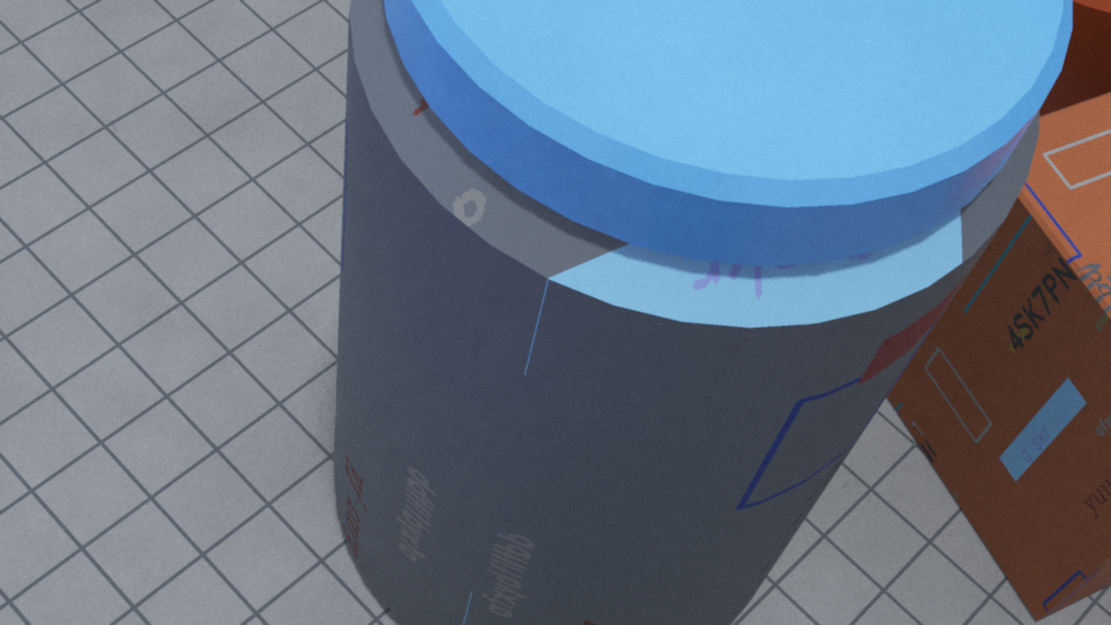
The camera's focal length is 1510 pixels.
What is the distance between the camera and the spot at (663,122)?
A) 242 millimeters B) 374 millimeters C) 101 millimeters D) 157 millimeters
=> D
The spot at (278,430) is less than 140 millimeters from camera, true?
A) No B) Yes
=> A
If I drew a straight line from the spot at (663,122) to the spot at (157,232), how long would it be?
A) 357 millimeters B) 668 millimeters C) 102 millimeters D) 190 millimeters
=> D
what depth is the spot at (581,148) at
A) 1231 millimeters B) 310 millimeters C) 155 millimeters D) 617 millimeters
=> C
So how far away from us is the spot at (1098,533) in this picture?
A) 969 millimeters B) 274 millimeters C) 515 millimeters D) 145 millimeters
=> B
